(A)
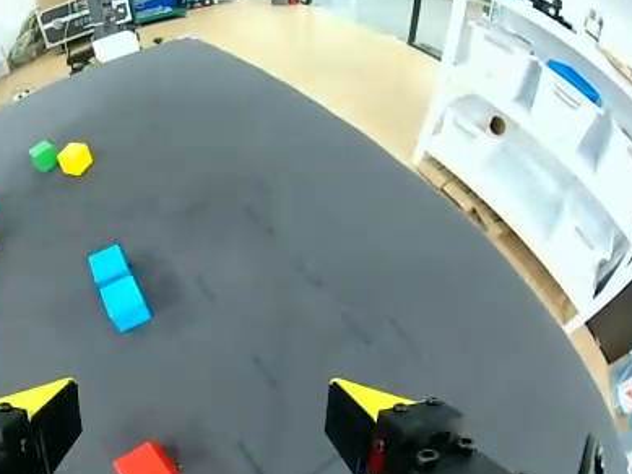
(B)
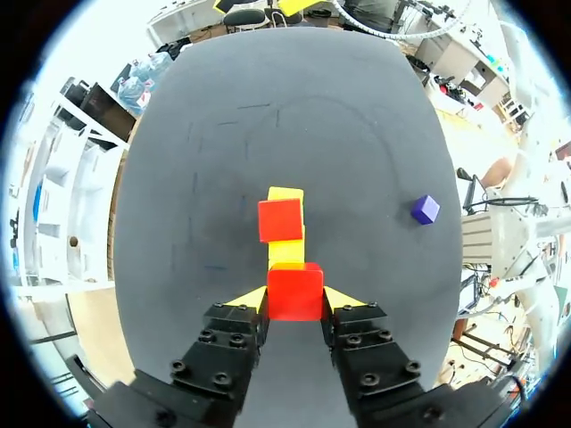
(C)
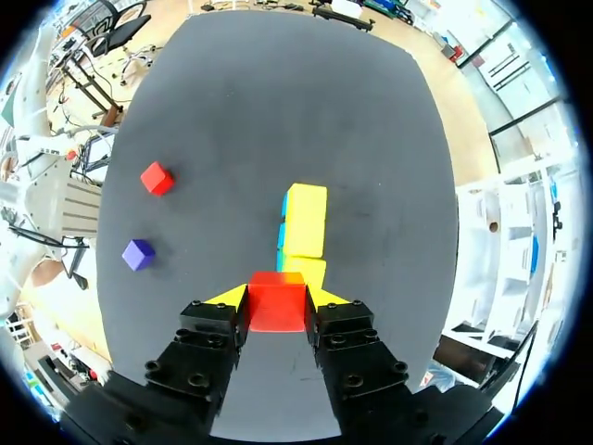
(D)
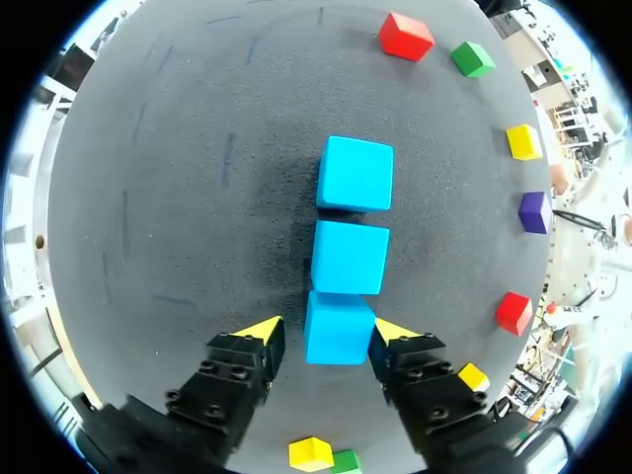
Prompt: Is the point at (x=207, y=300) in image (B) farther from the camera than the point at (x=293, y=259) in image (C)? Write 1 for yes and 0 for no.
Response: 1

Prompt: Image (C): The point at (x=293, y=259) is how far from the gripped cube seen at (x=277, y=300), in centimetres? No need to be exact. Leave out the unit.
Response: 6

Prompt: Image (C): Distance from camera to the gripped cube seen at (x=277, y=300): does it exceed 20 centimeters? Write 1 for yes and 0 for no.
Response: 0

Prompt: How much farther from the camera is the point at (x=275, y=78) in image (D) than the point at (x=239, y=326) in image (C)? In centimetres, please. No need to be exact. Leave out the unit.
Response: 2

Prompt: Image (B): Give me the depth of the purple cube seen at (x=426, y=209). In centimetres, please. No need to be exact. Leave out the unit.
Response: 22

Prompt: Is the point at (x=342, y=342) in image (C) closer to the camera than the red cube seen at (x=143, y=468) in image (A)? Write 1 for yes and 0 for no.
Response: 1

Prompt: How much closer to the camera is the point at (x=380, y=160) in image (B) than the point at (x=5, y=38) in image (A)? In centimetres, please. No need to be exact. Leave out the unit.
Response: 175

